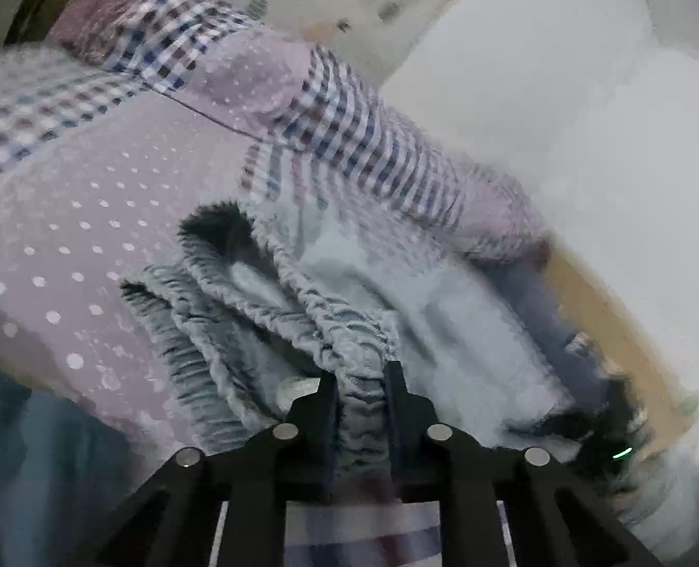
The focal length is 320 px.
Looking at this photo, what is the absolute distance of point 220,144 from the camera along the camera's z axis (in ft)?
1.527

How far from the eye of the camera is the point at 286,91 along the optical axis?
595 millimetres

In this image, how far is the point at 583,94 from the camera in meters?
1.189

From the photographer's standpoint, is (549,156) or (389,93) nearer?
(389,93)

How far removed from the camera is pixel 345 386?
110 mm

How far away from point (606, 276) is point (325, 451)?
1.573m

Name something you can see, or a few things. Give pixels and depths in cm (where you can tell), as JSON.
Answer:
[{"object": "gathered elastic waistband", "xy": [282, 302]}, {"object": "checked bed cover", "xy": [42, 218]}, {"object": "white wall", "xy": [599, 109], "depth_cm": 124.6}]

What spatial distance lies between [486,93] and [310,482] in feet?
5.196

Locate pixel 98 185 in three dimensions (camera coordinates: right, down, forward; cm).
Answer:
(-23.7, -9.2, 22.0)

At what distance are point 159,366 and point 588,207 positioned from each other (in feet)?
5.962

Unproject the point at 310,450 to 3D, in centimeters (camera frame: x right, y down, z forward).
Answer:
(-1.1, 4.4, 7.6)

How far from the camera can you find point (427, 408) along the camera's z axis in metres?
0.095

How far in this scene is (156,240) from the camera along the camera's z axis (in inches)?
9.24

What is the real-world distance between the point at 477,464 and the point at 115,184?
1.125ft

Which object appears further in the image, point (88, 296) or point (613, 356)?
point (613, 356)

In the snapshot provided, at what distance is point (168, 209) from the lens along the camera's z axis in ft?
0.897

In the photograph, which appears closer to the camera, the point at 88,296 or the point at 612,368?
the point at 88,296

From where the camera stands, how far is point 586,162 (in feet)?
4.437
